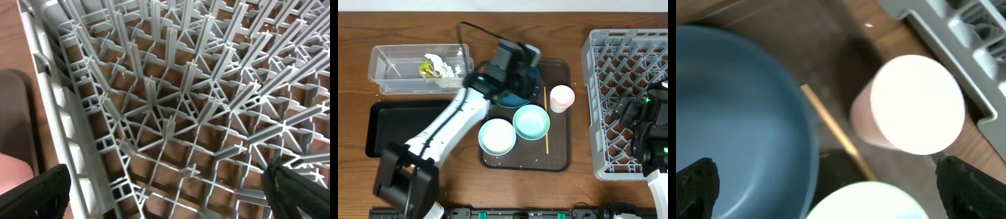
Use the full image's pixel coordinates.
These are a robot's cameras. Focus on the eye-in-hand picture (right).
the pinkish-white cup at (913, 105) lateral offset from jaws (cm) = 6.7 to the right
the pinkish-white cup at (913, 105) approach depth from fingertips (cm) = 9.9
